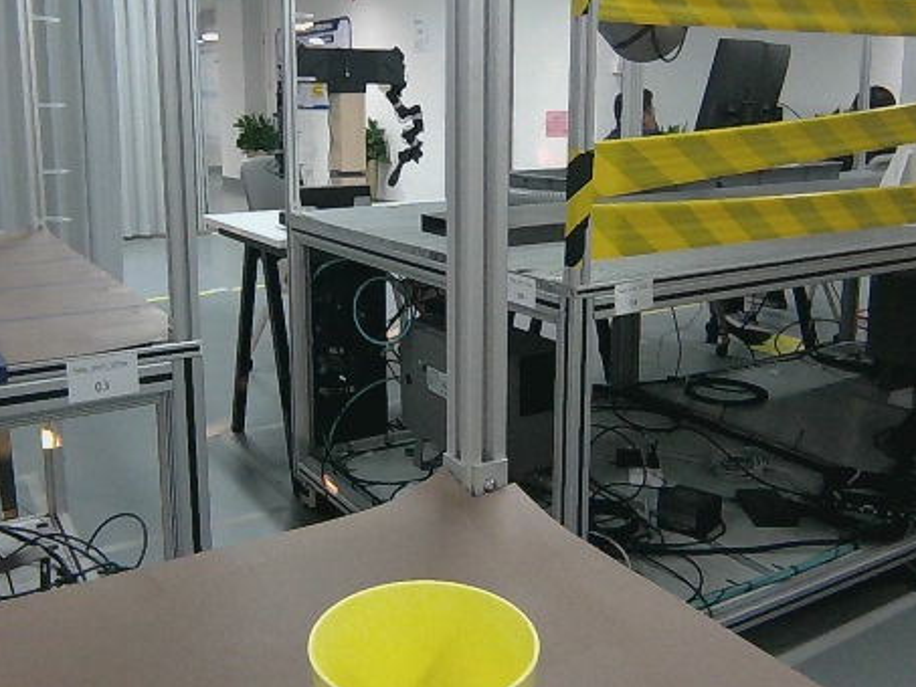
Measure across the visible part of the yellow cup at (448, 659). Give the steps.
True size ≈ 7.7 cm
Endpoints: (310, 659), (536, 659)
Size in the image = 536 − 310 = 226 px
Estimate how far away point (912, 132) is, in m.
1.84
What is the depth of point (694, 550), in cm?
204.8
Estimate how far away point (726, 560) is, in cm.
201.4
